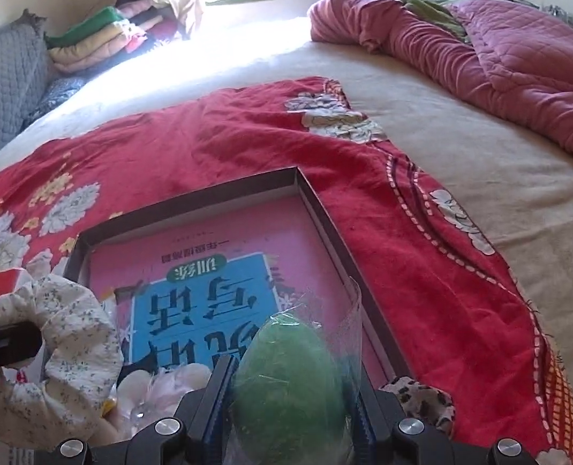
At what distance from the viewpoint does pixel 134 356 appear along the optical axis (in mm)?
207

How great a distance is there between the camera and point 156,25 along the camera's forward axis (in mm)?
1875

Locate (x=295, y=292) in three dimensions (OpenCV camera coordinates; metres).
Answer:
(0.007, 0.043, 0.233)

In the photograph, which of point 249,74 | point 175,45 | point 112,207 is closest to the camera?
point 112,207

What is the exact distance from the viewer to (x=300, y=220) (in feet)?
0.948

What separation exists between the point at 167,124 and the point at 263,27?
131.1cm

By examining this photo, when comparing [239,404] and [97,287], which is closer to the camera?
[239,404]

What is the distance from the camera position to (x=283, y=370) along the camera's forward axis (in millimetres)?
90

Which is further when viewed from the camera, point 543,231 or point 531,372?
point 543,231

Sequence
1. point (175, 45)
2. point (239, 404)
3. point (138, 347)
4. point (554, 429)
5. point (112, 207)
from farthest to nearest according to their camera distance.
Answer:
point (175, 45)
point (112, 207)
point (138, 347)
point (554, 429)
point (239, 404)

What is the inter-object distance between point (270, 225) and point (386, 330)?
0.492 ft

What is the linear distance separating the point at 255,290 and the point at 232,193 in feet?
0.353

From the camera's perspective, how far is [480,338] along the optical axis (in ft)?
0.579

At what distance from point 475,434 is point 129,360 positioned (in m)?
0.229

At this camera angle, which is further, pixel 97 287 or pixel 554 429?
pixel 97 287

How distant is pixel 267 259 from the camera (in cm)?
26.1

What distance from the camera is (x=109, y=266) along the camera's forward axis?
27.7cm

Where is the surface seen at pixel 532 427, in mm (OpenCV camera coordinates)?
(142, 105, 124)

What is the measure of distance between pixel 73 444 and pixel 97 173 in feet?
1.637

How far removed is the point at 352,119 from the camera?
454mm

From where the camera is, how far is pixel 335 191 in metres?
0.318

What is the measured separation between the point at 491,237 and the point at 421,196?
0.241 feet

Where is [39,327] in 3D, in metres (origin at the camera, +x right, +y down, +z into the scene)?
(-0.128, 0.044, 0.130)
